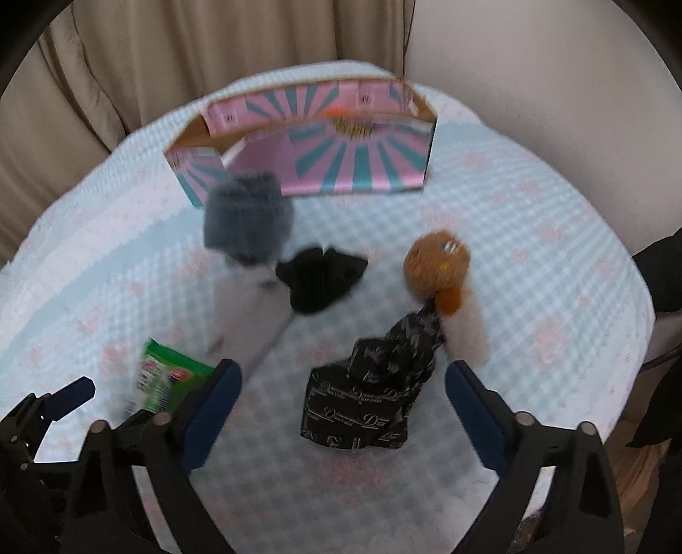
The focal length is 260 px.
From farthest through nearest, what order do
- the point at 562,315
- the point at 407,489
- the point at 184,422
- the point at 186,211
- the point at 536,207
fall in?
the point at 186,211, the point at 536,207, the point at 562,315, the point at 407,489, the point at 184,422

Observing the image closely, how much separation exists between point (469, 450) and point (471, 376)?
4.06 inches

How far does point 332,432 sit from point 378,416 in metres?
0.029

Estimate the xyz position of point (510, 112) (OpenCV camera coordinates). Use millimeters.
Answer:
(434, -460, 446)

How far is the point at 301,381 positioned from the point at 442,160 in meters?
0.325

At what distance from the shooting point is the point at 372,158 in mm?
246

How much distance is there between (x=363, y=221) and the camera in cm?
26.1

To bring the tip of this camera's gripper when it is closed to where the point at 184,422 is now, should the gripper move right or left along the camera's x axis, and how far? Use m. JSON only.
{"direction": "left", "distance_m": 0.050}

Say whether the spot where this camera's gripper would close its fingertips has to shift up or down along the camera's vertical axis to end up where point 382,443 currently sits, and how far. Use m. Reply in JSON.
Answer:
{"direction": "down", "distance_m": 0.059}

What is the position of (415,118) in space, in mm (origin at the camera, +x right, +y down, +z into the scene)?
(71, -165, 202)

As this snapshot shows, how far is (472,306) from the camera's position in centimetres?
17.4

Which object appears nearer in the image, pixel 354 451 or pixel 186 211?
pixel 354 451

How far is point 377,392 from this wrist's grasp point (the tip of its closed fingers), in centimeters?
3.0

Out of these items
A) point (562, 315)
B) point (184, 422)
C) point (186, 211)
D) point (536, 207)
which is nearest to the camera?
point (184, 422)

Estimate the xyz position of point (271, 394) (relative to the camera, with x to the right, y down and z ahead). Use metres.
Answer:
(-0.052, 0.077, 0.178)

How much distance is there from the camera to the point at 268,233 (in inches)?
8.83

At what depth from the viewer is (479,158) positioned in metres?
0.316

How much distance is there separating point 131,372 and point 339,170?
30.3 cm

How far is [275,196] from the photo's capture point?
0.225 meters

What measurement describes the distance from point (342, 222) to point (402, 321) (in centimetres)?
13.3

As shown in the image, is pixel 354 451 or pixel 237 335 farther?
pixel 237 335

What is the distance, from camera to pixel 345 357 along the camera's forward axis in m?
0.190

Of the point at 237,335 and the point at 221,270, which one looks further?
the point at 221,270

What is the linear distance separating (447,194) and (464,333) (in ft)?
0.585

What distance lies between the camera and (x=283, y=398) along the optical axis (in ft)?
0.576

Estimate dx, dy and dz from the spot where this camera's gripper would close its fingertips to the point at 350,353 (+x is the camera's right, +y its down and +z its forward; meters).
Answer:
(0.005, 0.011, 0.062)

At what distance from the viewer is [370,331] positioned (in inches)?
7.84
